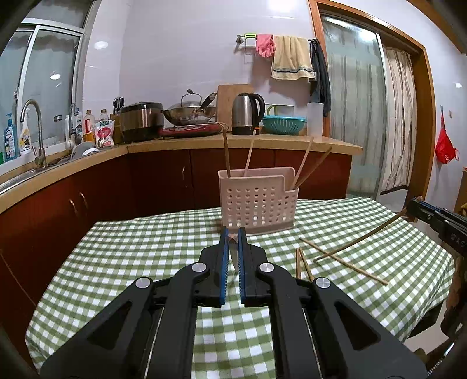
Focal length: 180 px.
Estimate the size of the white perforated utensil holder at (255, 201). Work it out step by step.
Actual span ≈ 15.6 cm
Edges: (257, 168), (261, 233)
Span in pixels = √((261 − 257)² + (233 − 168)²) = 65 px
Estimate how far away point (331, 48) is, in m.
1.098
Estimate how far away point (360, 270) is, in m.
0.263
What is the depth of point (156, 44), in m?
1.057
